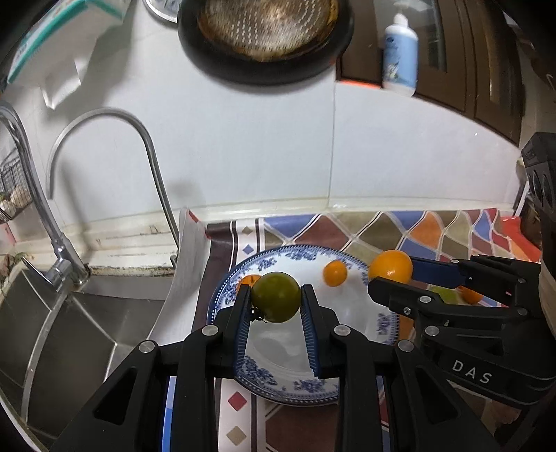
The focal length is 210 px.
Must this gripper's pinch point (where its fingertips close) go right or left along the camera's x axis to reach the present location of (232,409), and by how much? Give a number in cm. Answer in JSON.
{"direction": "left", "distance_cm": 3.9}

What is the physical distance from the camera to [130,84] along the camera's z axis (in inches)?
7.83

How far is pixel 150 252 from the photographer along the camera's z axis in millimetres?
338

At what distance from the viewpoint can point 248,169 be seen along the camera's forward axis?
0.305m

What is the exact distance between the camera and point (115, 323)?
0.237 metres

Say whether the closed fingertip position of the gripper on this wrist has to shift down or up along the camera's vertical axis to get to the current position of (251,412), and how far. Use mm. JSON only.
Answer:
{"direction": "down", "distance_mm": 126}

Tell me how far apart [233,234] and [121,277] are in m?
0.225

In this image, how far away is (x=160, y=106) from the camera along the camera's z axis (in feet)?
0.760

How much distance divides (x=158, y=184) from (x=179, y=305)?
5.55 inches

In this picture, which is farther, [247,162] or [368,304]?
[247,162]

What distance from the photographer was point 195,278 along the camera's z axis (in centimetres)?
26.9

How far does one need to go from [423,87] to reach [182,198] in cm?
51.2

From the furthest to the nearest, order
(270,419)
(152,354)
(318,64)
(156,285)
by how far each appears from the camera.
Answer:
1. (156,285)
2. (318,64)
3. (270,419)
4. (152,354)

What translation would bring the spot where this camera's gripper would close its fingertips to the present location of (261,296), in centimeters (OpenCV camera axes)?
(-0.7, -0.4, -2.5)

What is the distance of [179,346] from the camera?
0.071 metres

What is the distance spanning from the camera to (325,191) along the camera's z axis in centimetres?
33.5

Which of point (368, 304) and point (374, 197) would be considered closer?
point (368, 304)

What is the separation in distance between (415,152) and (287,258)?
0.944ft

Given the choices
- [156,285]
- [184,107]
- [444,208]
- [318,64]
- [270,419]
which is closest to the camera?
[270,419]

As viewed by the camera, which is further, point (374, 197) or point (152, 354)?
point (374, 197)

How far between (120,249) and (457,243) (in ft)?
2.237

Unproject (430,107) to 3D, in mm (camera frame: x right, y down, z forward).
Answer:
(262, -218, 242)

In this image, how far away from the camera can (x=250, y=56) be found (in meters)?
0.180

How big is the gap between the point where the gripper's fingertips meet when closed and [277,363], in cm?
10.5

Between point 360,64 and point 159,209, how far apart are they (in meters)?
0.436

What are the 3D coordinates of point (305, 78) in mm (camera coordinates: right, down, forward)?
(39, -207, 224)

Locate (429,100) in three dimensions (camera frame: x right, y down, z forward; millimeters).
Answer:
(314, -276, 283)
